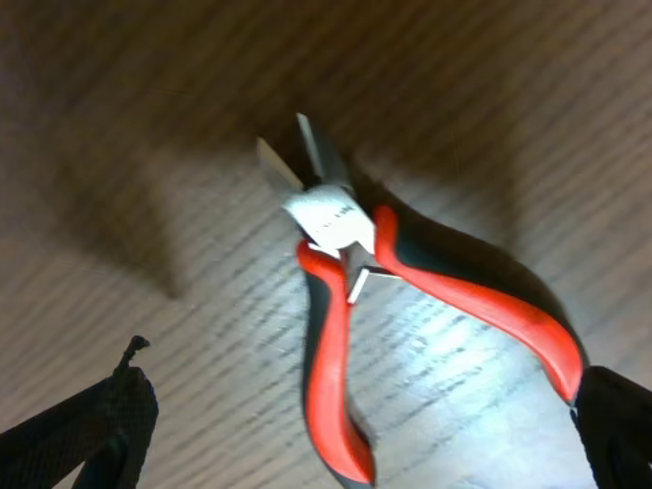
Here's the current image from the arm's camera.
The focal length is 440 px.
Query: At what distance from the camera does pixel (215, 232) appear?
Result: Around 11.1 cm
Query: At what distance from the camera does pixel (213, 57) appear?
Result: Around 9.4 cm
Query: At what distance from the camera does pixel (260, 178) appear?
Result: Around 10.5 cm
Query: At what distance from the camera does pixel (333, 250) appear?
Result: Around 10.2 cm
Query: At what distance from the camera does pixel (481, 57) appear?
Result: Around 9.2 cm
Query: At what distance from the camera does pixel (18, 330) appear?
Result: Around 12.4 cm
